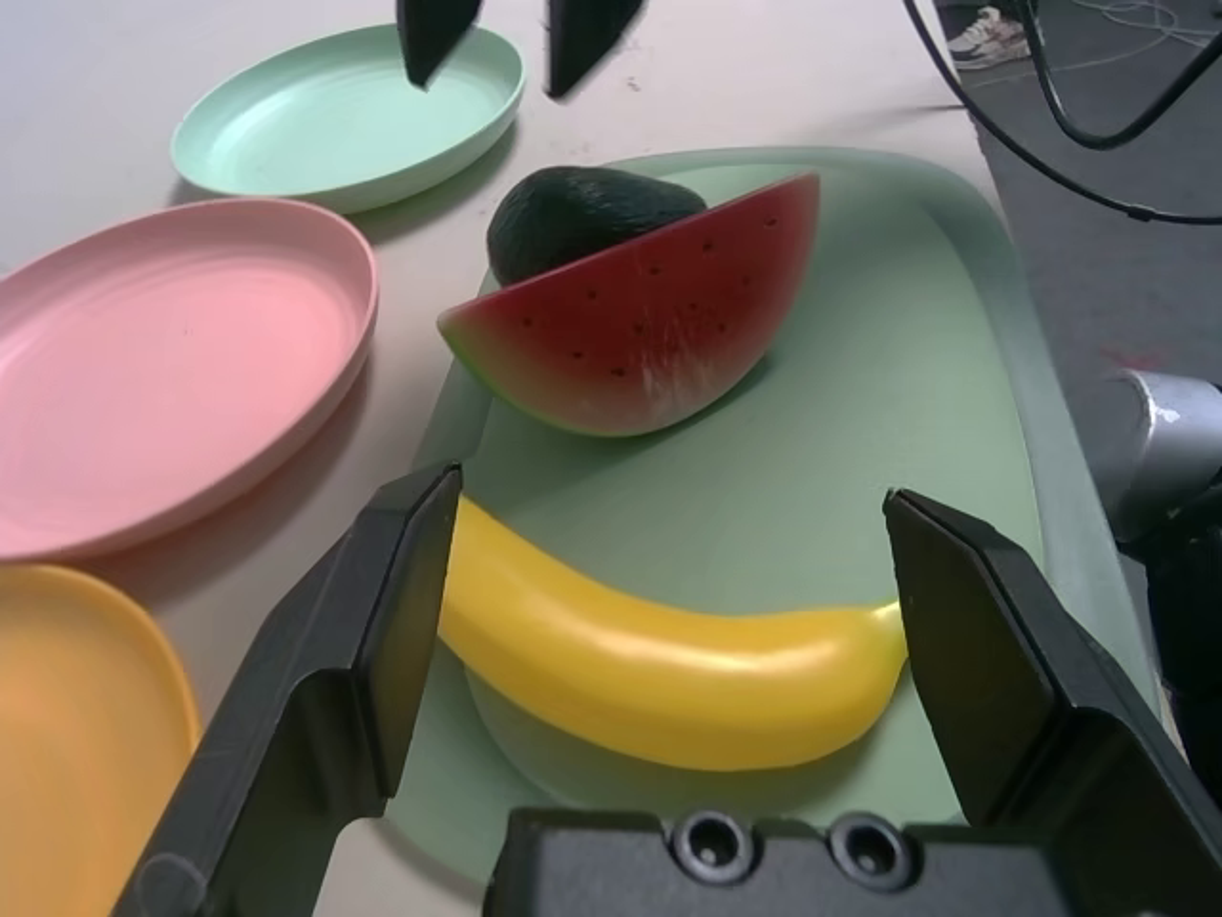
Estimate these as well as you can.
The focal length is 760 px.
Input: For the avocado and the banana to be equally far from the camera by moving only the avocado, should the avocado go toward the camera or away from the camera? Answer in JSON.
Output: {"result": "toward the camera"}
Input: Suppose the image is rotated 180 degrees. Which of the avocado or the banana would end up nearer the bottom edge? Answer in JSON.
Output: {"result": "the avocado"}
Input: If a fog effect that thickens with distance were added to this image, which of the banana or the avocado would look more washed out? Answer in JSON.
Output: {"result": "the avocado"}
